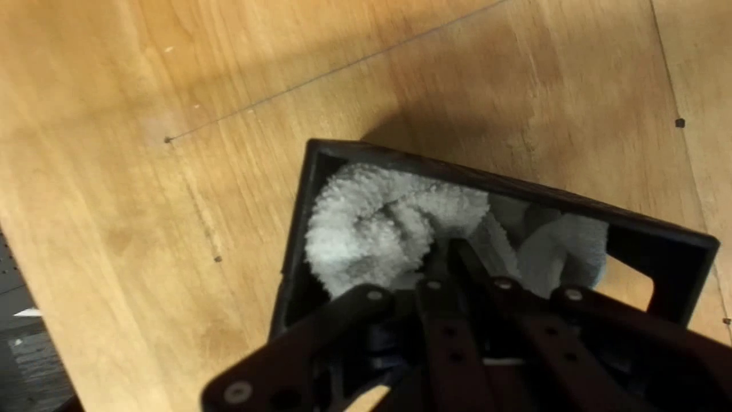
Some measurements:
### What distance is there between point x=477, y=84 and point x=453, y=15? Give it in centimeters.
Estimated: 4.2 cm.

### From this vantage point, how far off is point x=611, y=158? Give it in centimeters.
25.3 cm.

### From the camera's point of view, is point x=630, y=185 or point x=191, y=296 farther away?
I think point x=191, y=296.

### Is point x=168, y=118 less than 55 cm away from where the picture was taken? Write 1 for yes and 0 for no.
1

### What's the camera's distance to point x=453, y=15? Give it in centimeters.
Around 24.9 cm.

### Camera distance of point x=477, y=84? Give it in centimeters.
The camera is 25.4 cm from point x=477, y=84.

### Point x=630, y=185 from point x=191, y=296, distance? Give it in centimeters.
~29.8 cm

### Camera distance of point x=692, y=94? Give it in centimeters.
It's roughly 24.3 cm from the lens.

